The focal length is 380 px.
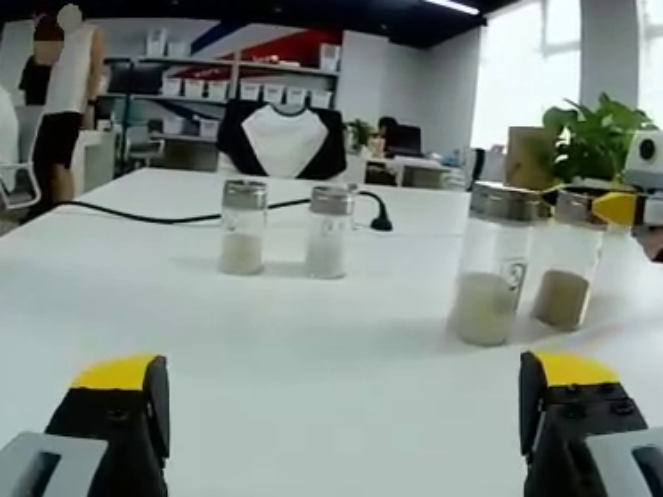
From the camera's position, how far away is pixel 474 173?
186.8cm

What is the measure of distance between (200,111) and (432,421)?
512.2 cm

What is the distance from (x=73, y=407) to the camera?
0.074 m

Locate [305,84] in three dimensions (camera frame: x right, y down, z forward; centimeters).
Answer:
(-36.2, -217.8, 469.6)

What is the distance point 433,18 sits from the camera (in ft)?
13.544

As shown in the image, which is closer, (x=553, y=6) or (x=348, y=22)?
(x=553, y=6)

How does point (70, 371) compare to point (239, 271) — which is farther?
point (239, 271)

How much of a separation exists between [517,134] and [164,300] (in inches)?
41.57

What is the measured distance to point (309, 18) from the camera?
176.15 inches

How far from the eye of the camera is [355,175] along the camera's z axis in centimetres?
290.5

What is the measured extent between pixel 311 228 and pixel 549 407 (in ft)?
1.025

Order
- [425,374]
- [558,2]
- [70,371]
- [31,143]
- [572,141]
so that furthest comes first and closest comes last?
1. [558,2]
2. [31,143]
3. [572,141]
4. [425,374]
5. [70,371]

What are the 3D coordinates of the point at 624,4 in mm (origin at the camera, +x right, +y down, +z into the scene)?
(2186, -1711, 1696)

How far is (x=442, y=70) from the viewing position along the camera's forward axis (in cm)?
446.8

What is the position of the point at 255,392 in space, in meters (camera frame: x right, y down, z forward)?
(-0.043, 0.082, 0.200)

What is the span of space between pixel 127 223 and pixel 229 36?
5.008m

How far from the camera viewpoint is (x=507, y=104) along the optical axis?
10.918ft

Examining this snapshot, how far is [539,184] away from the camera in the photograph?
894mm

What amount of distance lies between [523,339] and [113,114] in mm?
4477

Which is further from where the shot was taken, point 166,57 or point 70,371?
point 166,57

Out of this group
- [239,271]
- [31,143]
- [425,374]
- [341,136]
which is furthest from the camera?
[31,143]

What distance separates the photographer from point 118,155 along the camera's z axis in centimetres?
374.7

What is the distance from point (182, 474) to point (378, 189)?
1061mm
